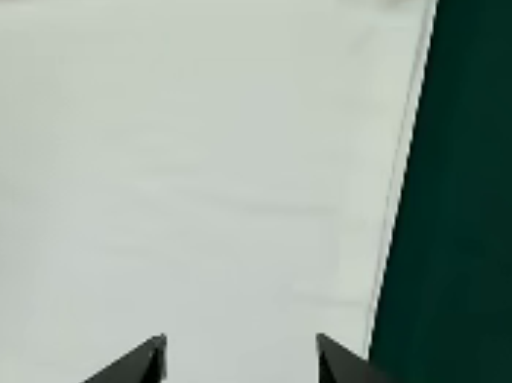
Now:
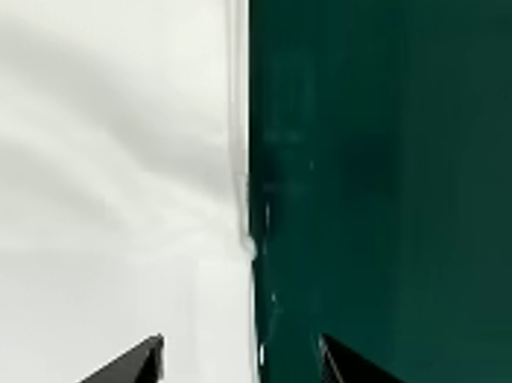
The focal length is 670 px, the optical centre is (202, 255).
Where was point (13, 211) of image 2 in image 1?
[207, 199]
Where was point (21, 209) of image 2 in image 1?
[214, 198]
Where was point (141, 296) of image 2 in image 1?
[286, 285]
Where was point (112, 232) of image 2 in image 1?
[278, 229]
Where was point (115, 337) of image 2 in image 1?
[257, 315]
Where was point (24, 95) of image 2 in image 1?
[242, 116]
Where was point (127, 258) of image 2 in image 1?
[283, 252]
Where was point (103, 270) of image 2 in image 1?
[262, 258]
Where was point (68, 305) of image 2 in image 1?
[227, 281]
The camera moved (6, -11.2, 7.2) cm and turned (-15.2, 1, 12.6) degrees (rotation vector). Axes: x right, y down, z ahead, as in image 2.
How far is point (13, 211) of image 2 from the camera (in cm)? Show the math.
In image 1: (207, 199)
Lens distortion: small
Corrected for the turn = (207, 199) rotated by (15.2, -1, -12.6) degrees = (162, 15)
Disparity in y = 15 - 211 = -196 px
Pixels from centre = 15 - 255 = -240 px
Depth = (focal length * move down - pixels from centre * move ahead) / disparity = (670 * (-11.2) - (-240) * 7.2) / (-196) = (-7504 - (-1728)) / (-196) = -5776 / (-196) = 29.5 cm
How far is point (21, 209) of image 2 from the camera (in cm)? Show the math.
In image 1: (214, 198)
Lens distortion: small
Corrected for the turn = (214, 198) rotated by (15.2, -1, -12.6) degrees = (169, 12)
Disparity in y = 12 - 209 = -197 px
Pixels from centre = 12 - 255 = -243 px
Depth = (focal length * move down - pixels from centre * move ahead) / disparity = (670 * (-11.2) - (-243) * 7.2) / (-197) = (-7504 - (-1749.6)) / (-197) = -5754.4 / (-197) = 29.2 cm
